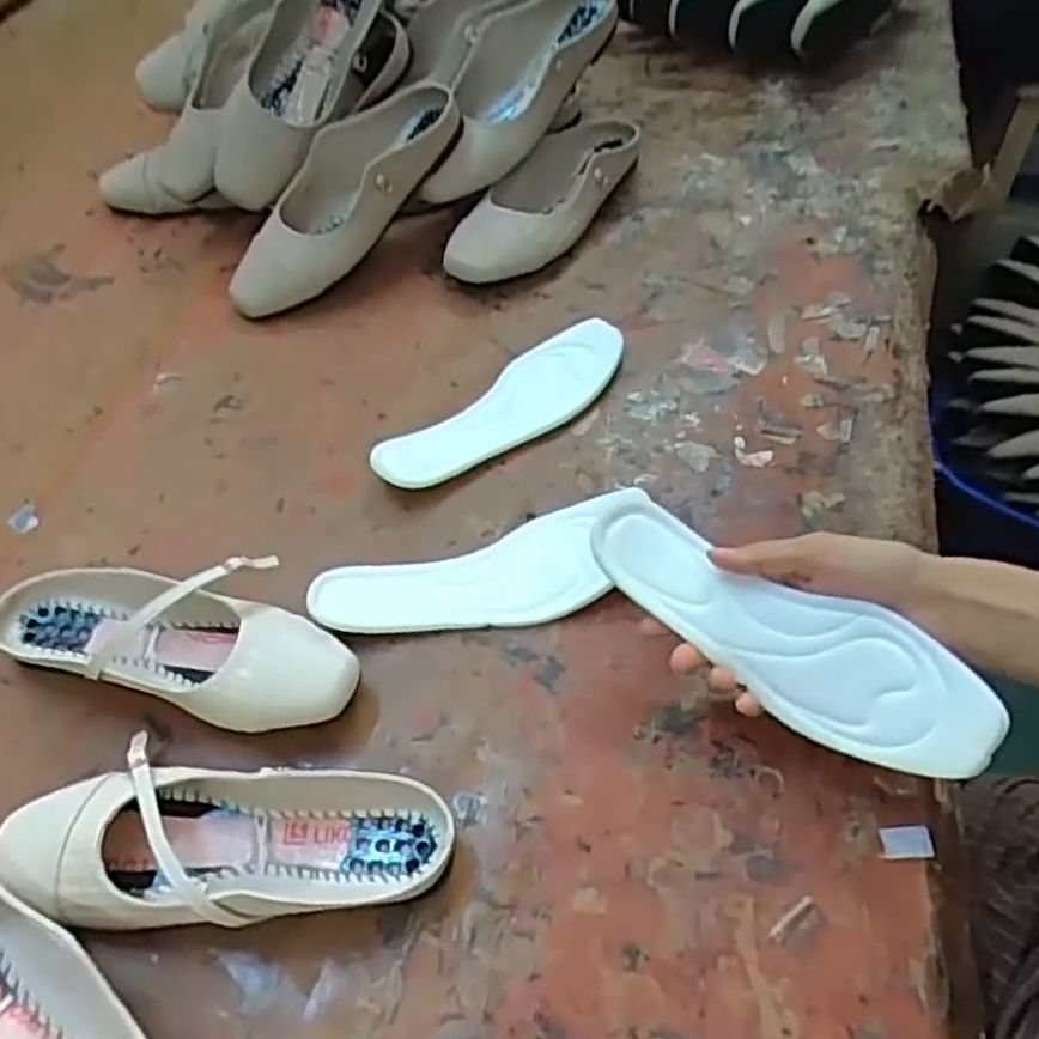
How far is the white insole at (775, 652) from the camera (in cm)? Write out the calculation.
Opposite edges: (590, 542), (1008, 734)
Physical size parallel to the image plane ≈ 23.7 cm
Size in pixels = √((1008 − 590)² + (734 − 542)²) = 460 px
Focal length ≈ 890 px
Distance from the camera = focal length × physical size ÷ size in pixels = 890 × 23.7 ÷ 460 = 45.9 cm
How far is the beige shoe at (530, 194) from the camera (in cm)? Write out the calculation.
Opposite edges: (625, 120), (463, 282)
Physical size parallel to the image plane ≈ 20.4 cm
Size in pixels = √((625 − 463)² + (282 − 120)²) = 229 px
Distance from the camera = focal length × physical size ÷ size in pixels = 890 × 20.4 ÷ 229 = 79.3 cm
